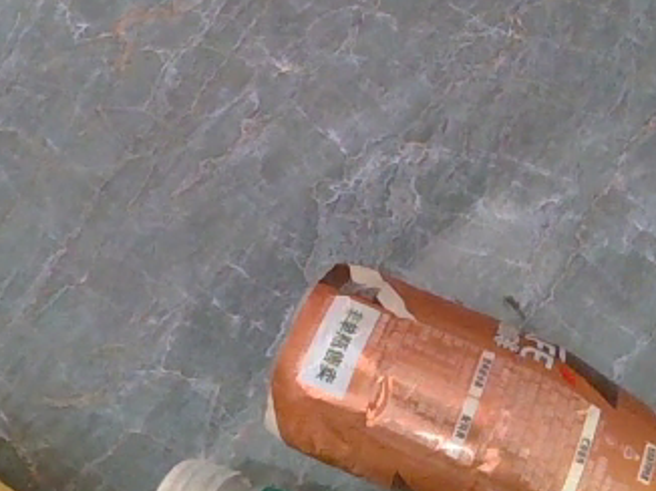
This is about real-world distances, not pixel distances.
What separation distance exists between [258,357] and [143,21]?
0.159 m

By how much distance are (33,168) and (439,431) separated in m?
0.215

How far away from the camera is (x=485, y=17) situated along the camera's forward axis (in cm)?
30.2

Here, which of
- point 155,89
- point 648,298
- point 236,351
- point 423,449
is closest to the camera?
point 423,449

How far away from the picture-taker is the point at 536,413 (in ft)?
0.692

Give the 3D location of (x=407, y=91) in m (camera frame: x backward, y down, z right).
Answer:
(-0.303, -0.060, 0.031)

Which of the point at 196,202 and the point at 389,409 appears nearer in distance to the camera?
the point at 389,409

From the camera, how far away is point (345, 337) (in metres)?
0.218

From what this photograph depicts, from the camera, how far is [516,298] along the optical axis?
0.898 feet

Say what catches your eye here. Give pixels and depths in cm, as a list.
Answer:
- copper-labelled bottle (504, 425): 21.0 cm

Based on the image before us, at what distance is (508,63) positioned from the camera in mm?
296

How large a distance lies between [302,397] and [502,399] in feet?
0.174

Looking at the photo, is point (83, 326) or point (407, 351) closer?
point (407, 351)

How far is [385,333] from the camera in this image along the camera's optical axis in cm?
21.9

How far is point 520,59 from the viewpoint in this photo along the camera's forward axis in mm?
295

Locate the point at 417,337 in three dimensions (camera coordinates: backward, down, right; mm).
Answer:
(-219, 25, 24)

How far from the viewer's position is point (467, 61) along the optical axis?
0.983ft

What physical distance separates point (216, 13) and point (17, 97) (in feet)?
0.324
